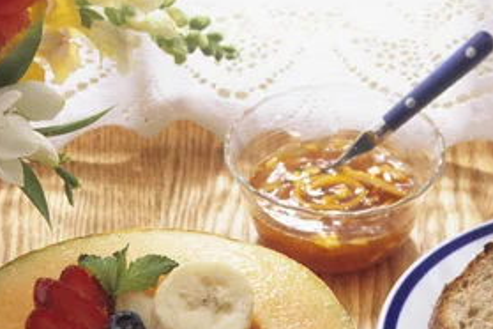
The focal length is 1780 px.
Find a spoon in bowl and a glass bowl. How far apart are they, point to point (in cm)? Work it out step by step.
Spoon in bowl: at (421, 94), depth: about 84.6 cm
Glass bowl: at (329, 225), depth: about 82.0 cm
Gap in the image plane: about 7.7 cm
Depth gap = 84.6 - 82.0 = 2.6 cm
Straight-line distance = sqrt(gap in the image plane^2 + depth gap^2) = sqrt(7.7^2 + 2.6^2) = 8.1 cm
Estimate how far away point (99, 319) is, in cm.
65.3
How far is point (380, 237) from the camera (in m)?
0.824
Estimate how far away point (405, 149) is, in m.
0.884
